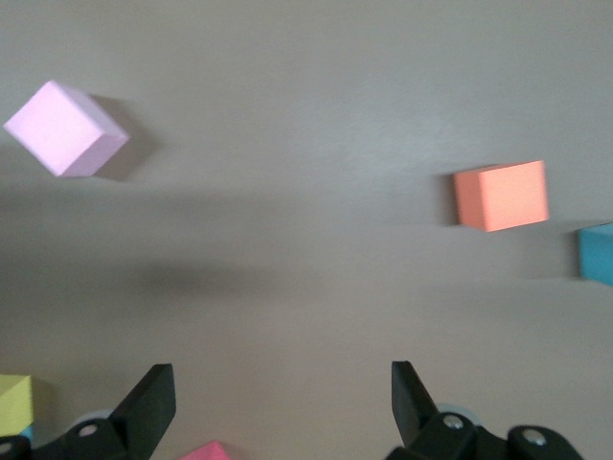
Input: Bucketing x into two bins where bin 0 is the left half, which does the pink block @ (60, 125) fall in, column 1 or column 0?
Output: column 0
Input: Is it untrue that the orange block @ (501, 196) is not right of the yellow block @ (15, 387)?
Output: yes
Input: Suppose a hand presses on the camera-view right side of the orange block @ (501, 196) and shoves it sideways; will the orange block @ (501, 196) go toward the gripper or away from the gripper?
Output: toward the gripper
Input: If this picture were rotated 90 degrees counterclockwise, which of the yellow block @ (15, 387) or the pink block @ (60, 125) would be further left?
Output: the pink block
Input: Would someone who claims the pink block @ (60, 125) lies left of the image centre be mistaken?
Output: no
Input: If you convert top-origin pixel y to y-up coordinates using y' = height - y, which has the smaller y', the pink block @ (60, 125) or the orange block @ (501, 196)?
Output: the orange block
